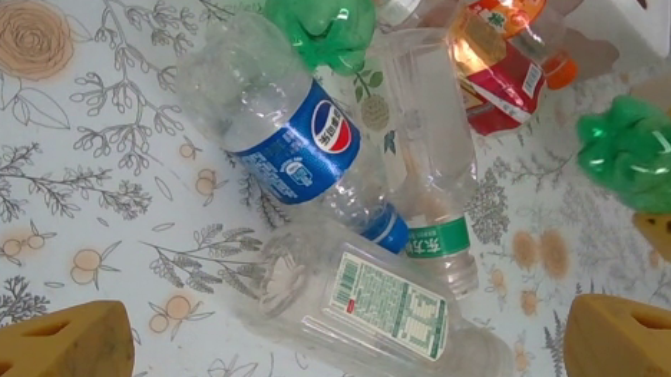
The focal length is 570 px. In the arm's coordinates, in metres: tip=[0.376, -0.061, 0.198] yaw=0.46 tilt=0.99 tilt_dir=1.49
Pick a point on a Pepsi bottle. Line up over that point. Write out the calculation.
Pepsi bottle: at (293, 131)
Where the gripper would land: (73, 327)
Error right in the image ≈ 0.072 m
Error up in the image ≈ 0.085 m
Image right, in the arm's axes = (cos(yaw), sin(yaw)) = (cos(0.46), sin(0.46)) = (0.896, 0.444)
Image up, in the arm's axes = (-sin(yaw), cos(yaw)) = (-0.444, 0.896)
Move = error right * image right + error up * image up = 0.072 * (0.896, 0.444) + 0.085 * (-0.444, 0.896) = (0.027, 0.108) m
Goal = tip + move = (0.376, -0.061) + (0.027, 0.108) = (0.403, 0.047) m
Length of the move = sqrt(0.027^2 + 0.108^2) = 0.111 m
Already lined up (within 0.02 m)? 0.111 >= 0.02, so no
